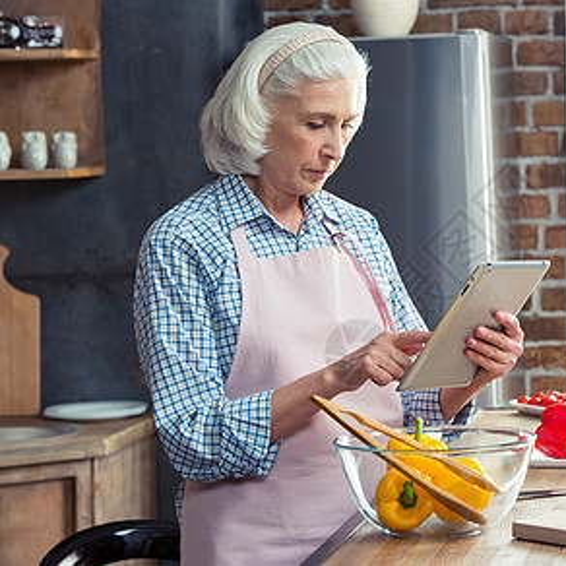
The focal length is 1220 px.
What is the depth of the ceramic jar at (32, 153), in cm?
329.5
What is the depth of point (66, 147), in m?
3.32
